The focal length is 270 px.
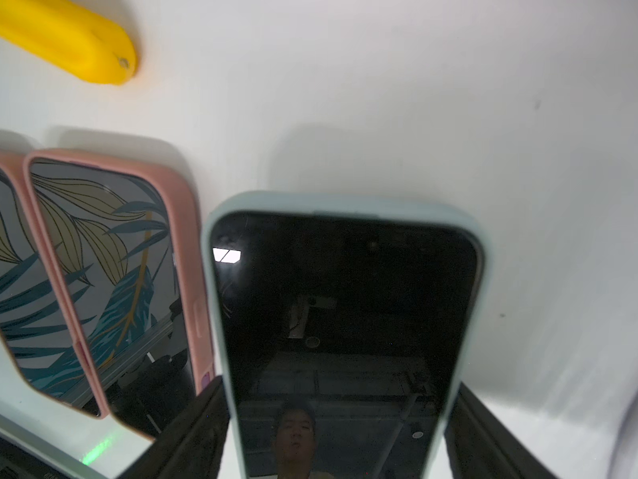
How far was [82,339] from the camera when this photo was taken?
14.7cm

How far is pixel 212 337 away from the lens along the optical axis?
0.421ft

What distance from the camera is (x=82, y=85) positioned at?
10.1cm

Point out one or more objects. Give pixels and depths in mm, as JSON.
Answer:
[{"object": "blue-cased phone", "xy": [342, 290], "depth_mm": 74}]

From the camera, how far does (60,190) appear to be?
0.361 feet

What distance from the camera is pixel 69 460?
24.2cm

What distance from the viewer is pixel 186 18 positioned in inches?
3.12

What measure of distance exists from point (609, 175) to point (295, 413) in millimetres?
106

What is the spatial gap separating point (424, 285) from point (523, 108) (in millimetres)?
46

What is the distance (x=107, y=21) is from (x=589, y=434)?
19.4 centimetres

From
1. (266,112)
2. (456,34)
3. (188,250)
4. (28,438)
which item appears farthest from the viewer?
(28,438)

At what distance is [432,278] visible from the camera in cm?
6.9

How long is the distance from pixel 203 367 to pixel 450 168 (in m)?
0.128

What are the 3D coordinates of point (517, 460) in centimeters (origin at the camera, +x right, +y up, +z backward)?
(4.5, -4.6, -5.8)

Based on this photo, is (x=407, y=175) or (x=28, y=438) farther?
(x=28, y=438)

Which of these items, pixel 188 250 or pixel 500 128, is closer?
pixel 500 128

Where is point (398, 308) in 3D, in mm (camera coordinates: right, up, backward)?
(23, -18, -74)

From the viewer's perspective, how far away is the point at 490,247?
7.2cm
